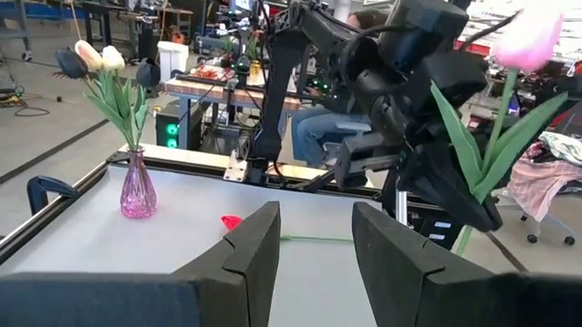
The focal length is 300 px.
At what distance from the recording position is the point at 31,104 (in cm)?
314.1

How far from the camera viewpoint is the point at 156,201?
63.5 cm

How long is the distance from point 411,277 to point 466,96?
23.3 centimetres

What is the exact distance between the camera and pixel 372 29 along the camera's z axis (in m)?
0.30

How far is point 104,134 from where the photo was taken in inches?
111.99

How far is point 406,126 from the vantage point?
0.847ft

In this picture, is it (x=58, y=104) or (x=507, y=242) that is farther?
(x=58, y=104)

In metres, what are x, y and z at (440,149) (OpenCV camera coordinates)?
(0.126, -0.014, 0.250)

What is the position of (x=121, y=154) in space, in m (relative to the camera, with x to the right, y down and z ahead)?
(-0.451, -0.029, 0.771)

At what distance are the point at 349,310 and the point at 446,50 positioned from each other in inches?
16.17

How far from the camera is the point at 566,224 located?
2.65 metres

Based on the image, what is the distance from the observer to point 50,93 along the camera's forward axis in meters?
3.51

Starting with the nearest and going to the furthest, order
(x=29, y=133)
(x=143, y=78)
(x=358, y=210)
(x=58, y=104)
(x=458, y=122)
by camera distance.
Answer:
(x=358, y=210), (x=458, y=122), (x=143, y=78), (x=29, y=133), (x=58, y=104)

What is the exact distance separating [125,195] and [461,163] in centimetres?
59.8

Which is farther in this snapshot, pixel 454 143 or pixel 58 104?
pixel 58 104

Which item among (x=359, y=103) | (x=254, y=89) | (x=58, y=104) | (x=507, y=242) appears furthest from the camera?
(x=58, y=104)

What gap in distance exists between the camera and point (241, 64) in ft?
5.80

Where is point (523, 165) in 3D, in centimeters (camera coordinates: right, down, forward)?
(188.6, -0.2, 238.4)

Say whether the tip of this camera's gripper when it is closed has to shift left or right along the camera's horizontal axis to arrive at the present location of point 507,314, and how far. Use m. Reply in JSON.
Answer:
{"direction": "right", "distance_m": 0.020}

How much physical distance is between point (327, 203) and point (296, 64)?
1.148ft

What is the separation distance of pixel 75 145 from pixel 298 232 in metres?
2.74

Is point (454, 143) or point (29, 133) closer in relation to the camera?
point (454, 143)

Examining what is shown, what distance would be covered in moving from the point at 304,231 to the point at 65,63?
0.52 meters

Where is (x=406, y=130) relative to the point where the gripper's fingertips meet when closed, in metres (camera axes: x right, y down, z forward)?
(0.089, -0.050, 0.148)

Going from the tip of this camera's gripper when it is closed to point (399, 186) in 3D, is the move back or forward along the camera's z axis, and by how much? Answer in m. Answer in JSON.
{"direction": "forward", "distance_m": 0.162}

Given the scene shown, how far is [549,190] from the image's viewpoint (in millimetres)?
2238

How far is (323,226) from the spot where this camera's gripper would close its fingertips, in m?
0.58
